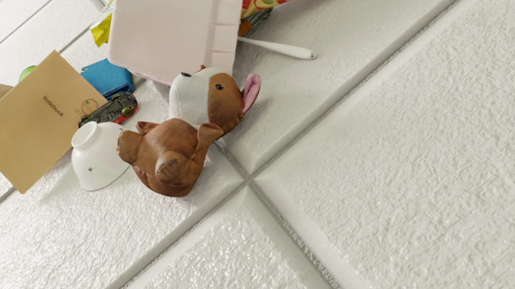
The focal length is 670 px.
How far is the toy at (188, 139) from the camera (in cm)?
87.5
